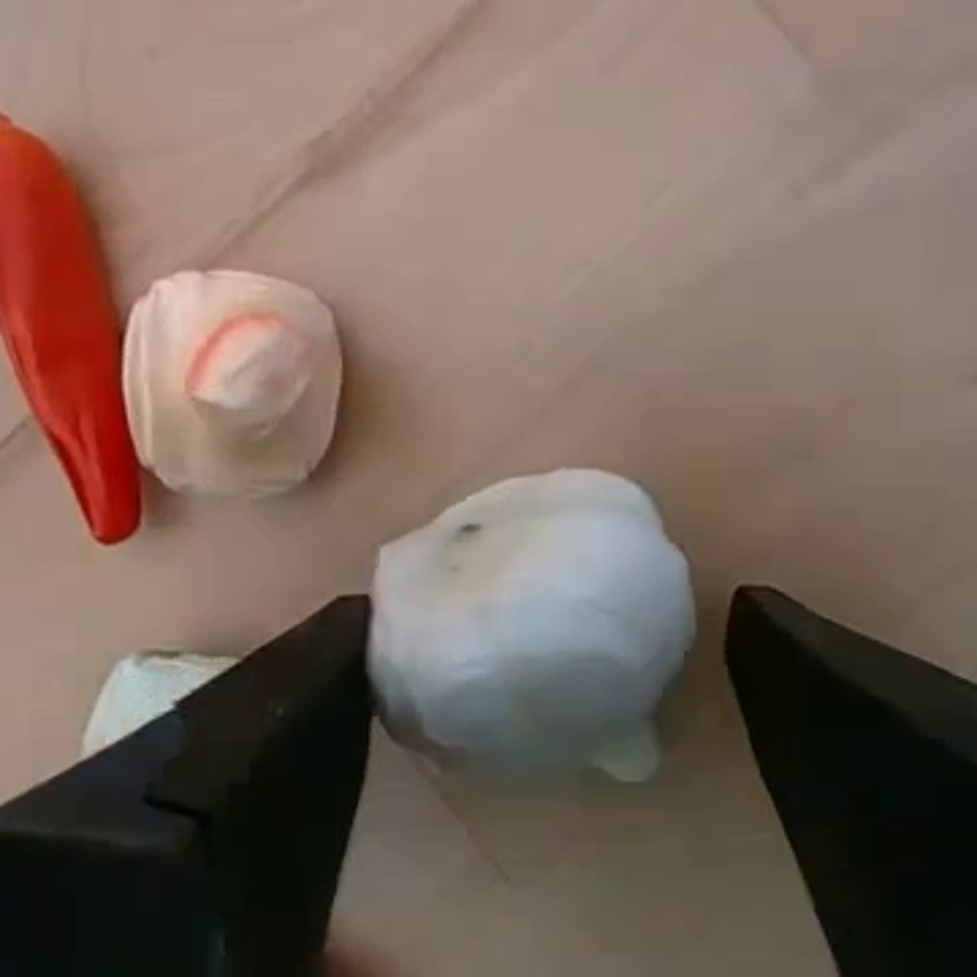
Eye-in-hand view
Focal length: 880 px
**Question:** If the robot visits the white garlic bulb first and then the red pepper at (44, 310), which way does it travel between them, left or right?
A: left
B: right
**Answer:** A

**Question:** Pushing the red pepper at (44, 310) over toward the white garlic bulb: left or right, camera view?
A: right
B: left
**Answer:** A

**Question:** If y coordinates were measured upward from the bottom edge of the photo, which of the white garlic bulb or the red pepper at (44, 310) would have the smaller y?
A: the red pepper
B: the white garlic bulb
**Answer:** B

